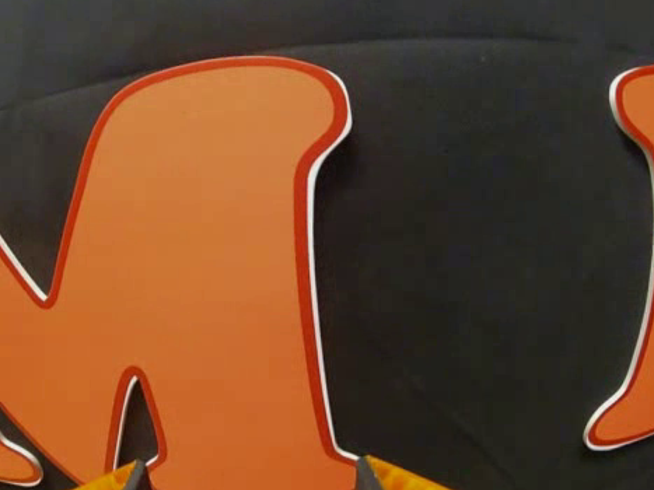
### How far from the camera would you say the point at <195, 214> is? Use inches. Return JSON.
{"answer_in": 7.9}

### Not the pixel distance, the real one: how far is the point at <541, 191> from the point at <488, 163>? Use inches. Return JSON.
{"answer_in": 1.3}

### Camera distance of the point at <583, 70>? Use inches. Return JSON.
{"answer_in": 7.9}

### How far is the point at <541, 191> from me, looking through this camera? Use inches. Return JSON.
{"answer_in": 8.4}

